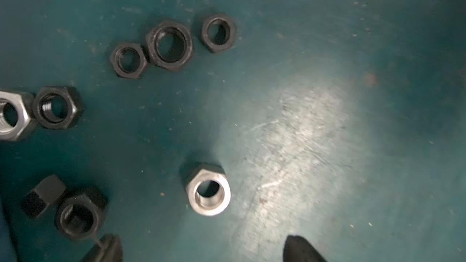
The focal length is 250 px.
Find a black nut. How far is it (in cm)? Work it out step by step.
Pixel: (49, 120)
Edges: (58, 86), (58, 128)
Size in the image = 128 - 86 = 42 px
Actual size ≈ 2.0 cm
Distance = focal length × actual size / size in the image = 250 × 2.0 / 42 = 11.9 cm
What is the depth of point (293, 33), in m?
0.137
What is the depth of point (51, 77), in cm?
13.1
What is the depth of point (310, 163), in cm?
14.8
